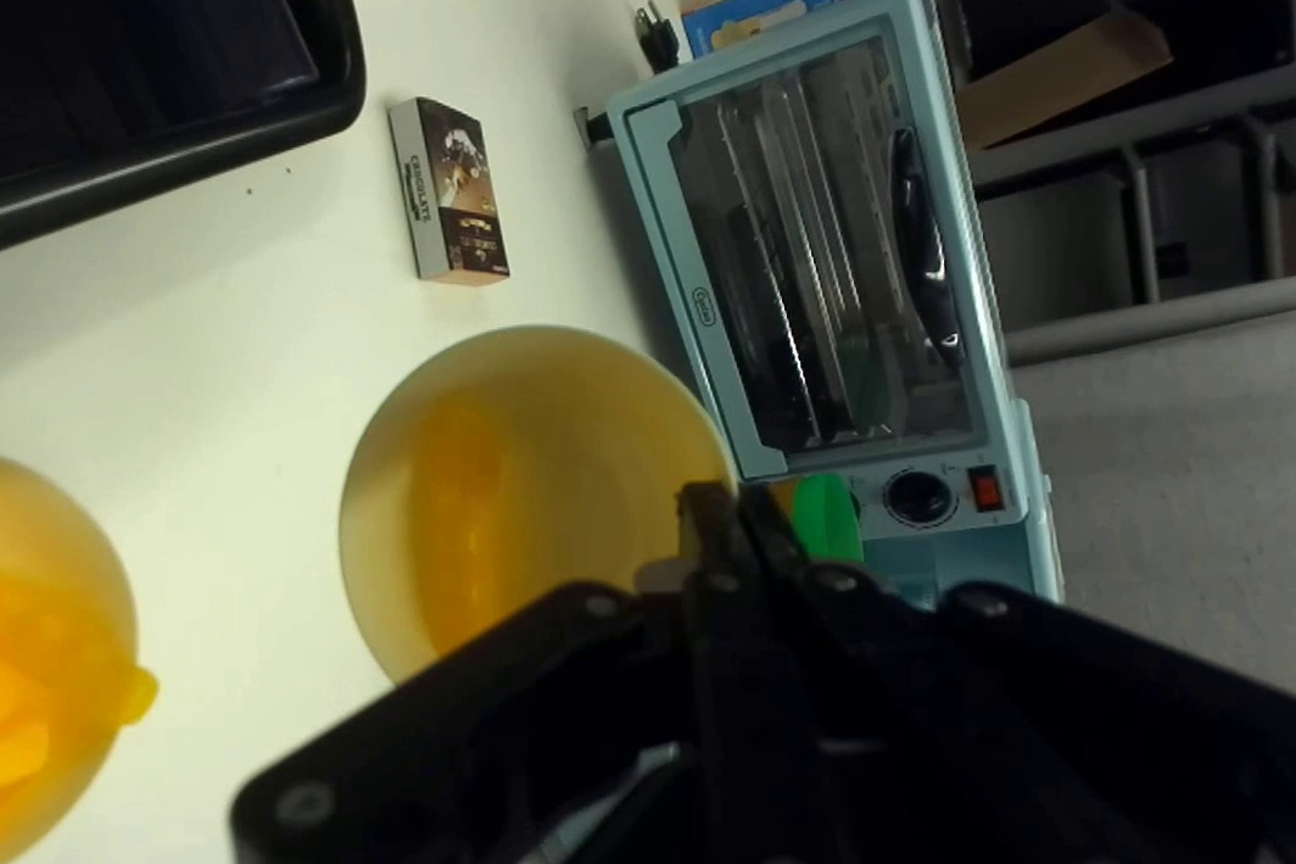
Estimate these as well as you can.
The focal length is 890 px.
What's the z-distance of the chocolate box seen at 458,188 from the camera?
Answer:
~15.5 in
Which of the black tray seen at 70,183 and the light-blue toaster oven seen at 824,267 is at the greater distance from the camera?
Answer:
the light-blue toaster oven
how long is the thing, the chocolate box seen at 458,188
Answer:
~3.2 in
